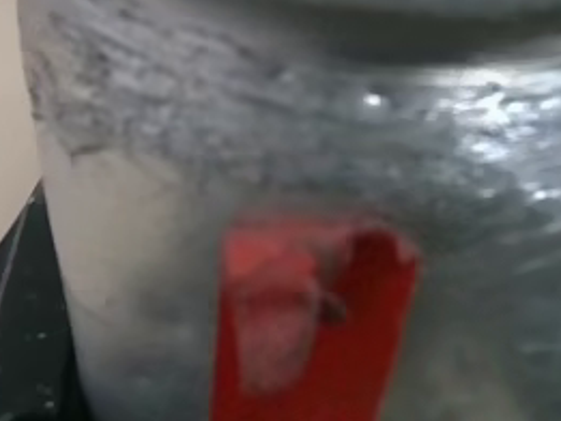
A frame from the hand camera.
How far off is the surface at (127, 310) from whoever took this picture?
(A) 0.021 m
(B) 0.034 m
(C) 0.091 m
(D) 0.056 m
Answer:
D
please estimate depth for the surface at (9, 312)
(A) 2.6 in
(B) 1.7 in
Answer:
A
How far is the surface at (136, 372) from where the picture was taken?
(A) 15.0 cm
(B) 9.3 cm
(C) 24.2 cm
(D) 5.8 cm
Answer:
D
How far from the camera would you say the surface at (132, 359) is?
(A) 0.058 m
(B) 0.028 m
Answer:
A
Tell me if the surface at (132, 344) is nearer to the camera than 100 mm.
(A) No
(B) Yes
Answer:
B
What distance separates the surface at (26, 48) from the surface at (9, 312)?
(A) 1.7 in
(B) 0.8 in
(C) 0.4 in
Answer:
B
